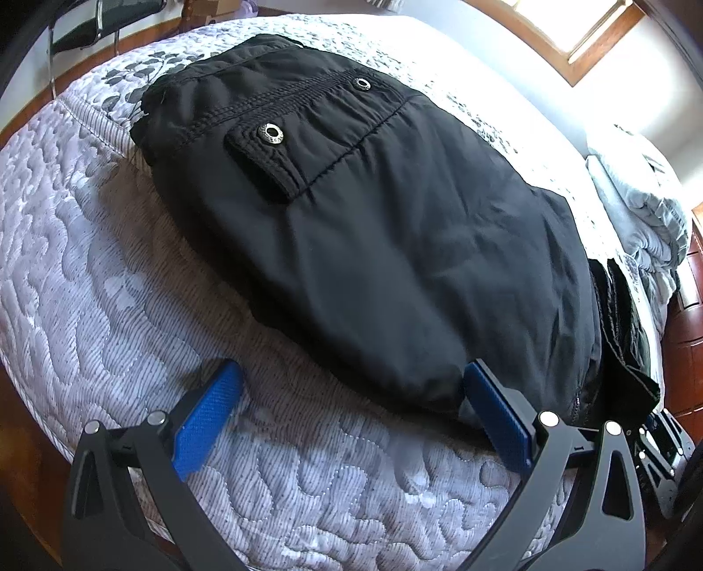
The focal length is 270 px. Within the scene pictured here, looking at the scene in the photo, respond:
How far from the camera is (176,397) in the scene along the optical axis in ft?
0.47

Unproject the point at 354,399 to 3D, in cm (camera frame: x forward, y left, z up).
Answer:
(19.1, -0.1, -8.0)

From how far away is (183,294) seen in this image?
169mm

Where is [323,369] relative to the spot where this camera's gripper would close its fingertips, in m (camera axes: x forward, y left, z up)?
(0.059, 0.022, -0.021)

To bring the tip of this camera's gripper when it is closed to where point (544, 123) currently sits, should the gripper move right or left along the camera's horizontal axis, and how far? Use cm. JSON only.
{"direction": "right", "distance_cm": 89.1}

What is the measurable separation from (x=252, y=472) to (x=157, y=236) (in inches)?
7.44

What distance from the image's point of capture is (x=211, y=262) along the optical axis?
0.18 meters

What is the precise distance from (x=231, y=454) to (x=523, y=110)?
1.30 m

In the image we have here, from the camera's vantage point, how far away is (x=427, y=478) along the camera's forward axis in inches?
7.26

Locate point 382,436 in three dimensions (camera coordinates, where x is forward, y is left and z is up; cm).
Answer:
(18.7, -2.2, -11.1)

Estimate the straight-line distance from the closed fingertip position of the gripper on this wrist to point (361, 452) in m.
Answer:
0.10

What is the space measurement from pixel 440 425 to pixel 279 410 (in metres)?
0.14

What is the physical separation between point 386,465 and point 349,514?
2.00 inches

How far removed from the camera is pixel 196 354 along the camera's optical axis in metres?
0.16

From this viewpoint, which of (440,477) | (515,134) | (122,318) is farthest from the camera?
(515,134)

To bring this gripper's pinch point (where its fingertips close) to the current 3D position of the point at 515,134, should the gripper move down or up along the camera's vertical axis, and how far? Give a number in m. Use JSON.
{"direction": "up", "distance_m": 0.435}

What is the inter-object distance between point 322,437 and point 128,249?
0.21 m

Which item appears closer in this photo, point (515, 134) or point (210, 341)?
point (210, 341)

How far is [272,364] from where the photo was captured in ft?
0.59

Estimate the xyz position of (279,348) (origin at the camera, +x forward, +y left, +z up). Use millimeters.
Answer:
(186, 53, -40)

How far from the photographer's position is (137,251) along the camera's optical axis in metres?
0.16

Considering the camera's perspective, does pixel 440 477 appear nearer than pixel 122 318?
No

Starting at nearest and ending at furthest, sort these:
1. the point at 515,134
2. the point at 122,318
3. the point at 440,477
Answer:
the point at 122,318 → the point at 440,477 → the point at 515,134

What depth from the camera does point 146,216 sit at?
17.0cm

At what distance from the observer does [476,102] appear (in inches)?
18.75

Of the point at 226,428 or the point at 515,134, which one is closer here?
the point at 226,428

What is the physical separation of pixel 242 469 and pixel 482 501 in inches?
9.12
